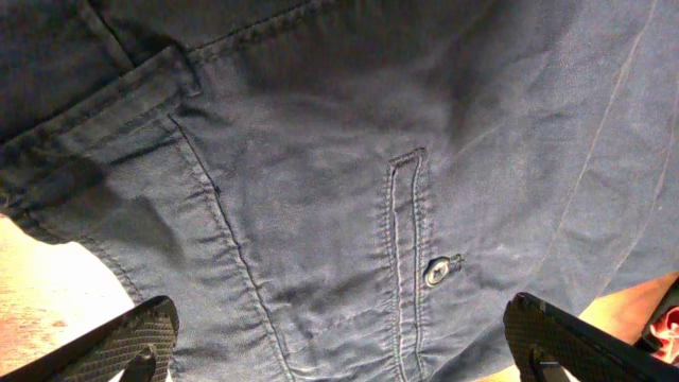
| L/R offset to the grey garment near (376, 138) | Right: 1.3 centimetres. |
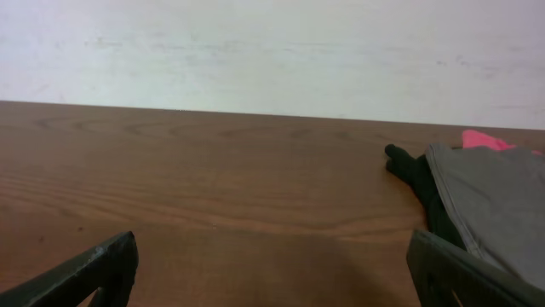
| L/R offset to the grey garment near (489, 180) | Right: 27.0 centimetres. |
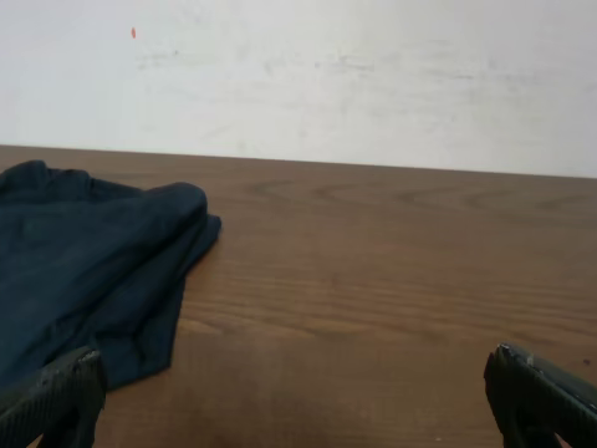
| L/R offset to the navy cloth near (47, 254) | Left: 18.7 centimetres. |
